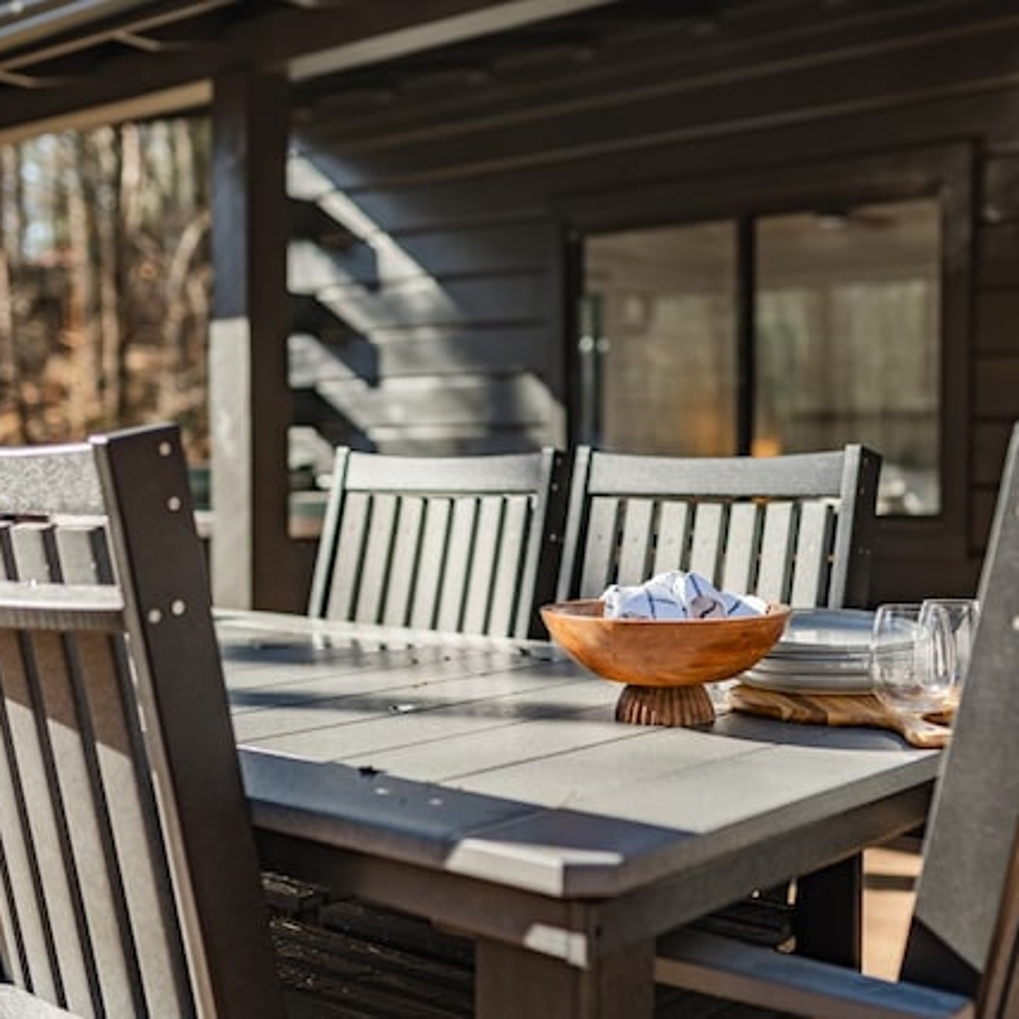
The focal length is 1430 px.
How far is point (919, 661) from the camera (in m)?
1.500
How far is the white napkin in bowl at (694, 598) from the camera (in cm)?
153.0
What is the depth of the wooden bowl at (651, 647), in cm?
147.7
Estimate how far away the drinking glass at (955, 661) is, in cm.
150.7
